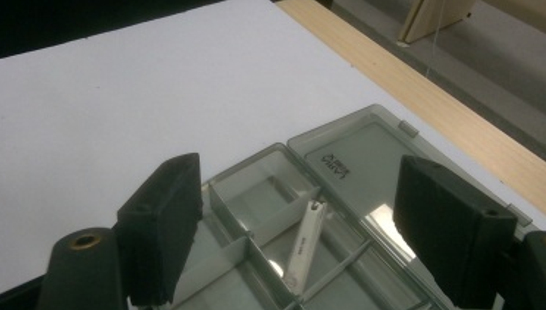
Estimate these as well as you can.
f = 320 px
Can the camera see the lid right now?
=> yes
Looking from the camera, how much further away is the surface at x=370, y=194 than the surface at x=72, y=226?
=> approx. 38 millimeters
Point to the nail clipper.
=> x=304, y=247
